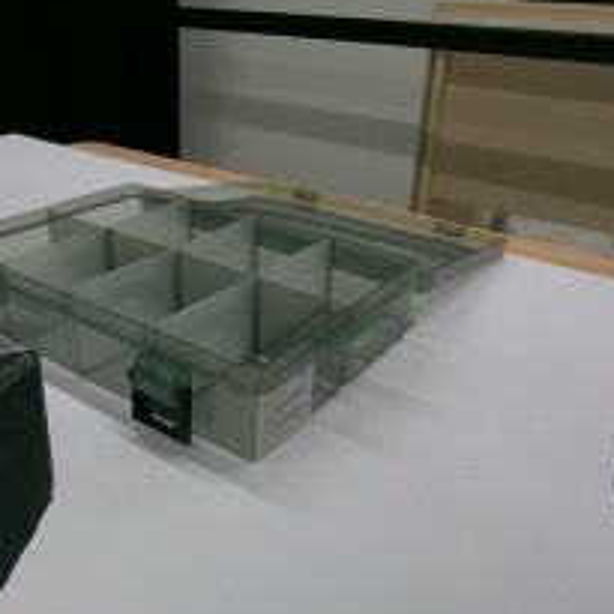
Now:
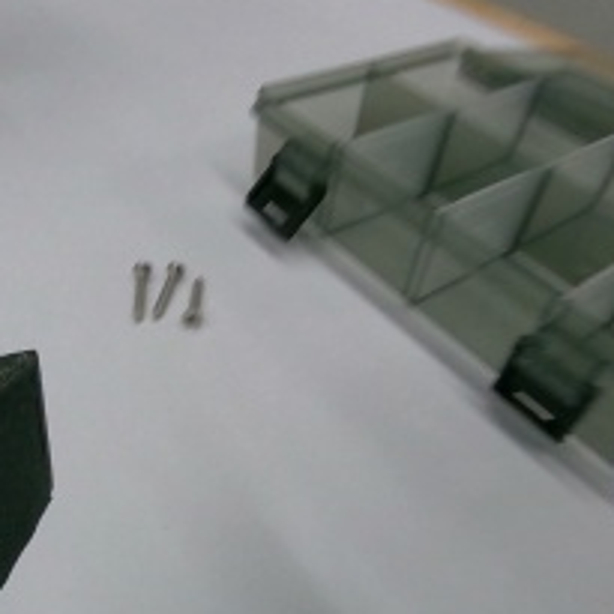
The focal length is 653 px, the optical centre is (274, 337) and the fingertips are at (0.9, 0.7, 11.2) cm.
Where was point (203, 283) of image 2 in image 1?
out of view
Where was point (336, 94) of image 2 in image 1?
[21, 235]
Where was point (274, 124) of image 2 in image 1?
out of view
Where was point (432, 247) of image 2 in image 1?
[73, 321]
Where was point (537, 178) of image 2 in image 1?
[169, 260]
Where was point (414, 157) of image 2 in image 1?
[85, 268]
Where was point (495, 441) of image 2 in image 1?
[139, 457]
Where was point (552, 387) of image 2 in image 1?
[164, 399]
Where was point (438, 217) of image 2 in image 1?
[68, 296]
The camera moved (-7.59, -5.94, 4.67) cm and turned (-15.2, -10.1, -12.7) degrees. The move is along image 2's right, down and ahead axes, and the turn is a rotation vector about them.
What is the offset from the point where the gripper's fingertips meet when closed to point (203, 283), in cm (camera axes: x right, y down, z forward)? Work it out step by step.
Same point in image 1: out of view, so can't triangulate
Depth ≈ 23.5 cm
Right of the camera = (x - centre x) × depth / focal length = (203 - 274) × 23.5 / 653 = -2.6 cm
Down from the camera = (y - centre y) × depth / focal length = (283 - 337) × 23.5 / 653 = -1.9 cm
From the fingertips = (right, down, depth) - fingertips = (-2.6, -1.9, 23.5) - (0.9, 0.7, 11.2) = (-3.5, -2.6, 12.3) cm
Is that point where the fingertips would close? no
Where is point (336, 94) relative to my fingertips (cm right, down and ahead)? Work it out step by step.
Same point in image 1: (21, 235)
Lens distortion: small
Corrected for the turn = (21, 235) rotated by (15.2, 10.1, 12.7) degrees = (178, 12)
Parallax in x = 178 - 336 = -158 px
Pixels from centre = 178 - 274 = -96 px
Depth = (focal length × move right - pixels from centre × move ahead) / parallax = (653 × (-7.59) - (-96) × 4.67) / (-158) = (-4956.27 - (-448.32)) / (-158) = -4507.95 / (-158) = 28.5 cm
Right of the camera = (x - centre x) × depth / focal length = (336 - 274) × 28.5 / 653 = 2.7 cm
Down from the camera = (y - centre y) × depth / focal length = (94 - 337) × 28.5 / 653 = -10.6 cm
From the fingertips = (right, down, depth) - fingertips = (2.7, -10.6, 28.5) - (0.9, 0.7, 11.2) = (1.8, -11.3, 17.3) cm
Is that point where the fingertips would close? no
